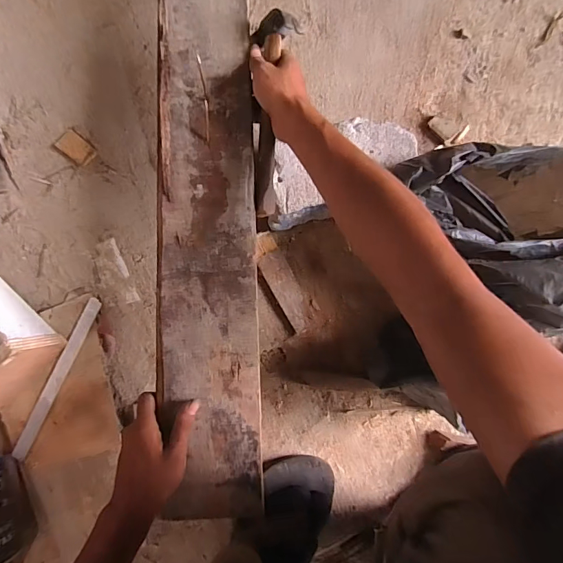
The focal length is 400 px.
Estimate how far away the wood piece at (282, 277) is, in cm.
57.9
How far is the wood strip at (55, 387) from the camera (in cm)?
54.7
